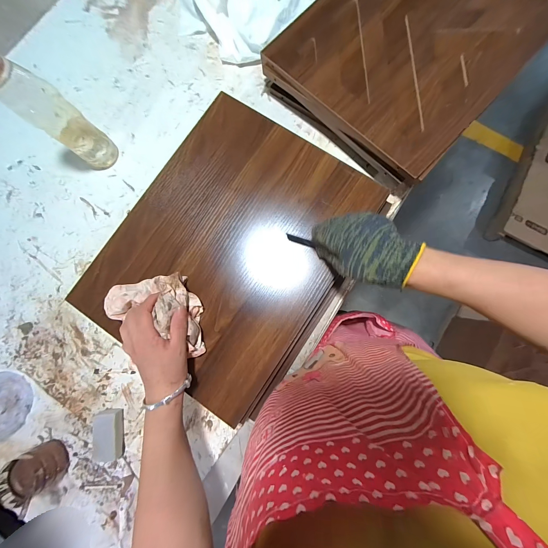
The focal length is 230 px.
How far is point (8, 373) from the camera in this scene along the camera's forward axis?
41.7 centimetres

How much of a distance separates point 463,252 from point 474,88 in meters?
1.226

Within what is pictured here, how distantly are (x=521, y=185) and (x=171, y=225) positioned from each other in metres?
1.770

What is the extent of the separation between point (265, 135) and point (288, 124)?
0.092 metres

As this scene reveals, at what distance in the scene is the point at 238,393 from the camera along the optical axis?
1.125 ft

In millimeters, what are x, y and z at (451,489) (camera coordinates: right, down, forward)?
(96, 116, 126)

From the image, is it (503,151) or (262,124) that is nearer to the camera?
(262,124)

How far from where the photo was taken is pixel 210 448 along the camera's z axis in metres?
0.386

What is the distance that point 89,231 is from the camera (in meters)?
0.437

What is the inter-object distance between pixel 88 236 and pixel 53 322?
0.547 ft

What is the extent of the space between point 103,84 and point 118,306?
1.533ft

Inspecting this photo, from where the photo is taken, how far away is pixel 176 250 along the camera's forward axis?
37.2 centimetres

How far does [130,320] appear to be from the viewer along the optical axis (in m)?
0.308

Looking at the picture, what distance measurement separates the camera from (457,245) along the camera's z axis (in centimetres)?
132.0

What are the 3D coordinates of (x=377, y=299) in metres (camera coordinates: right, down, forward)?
(0.576, 0.144, 1.303)

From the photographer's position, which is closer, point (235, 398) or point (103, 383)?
point (235, 398)

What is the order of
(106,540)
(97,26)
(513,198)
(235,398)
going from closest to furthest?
(235,398) < (106,540) < (97,26) < (513,198)

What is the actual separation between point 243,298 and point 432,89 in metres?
0.444

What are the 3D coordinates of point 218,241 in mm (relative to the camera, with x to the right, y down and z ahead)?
(-87, -51, 369)

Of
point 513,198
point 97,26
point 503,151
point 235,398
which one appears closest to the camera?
point 235,398

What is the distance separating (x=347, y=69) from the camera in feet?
1.263

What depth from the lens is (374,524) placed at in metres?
0.131

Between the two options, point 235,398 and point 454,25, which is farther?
point 454,25
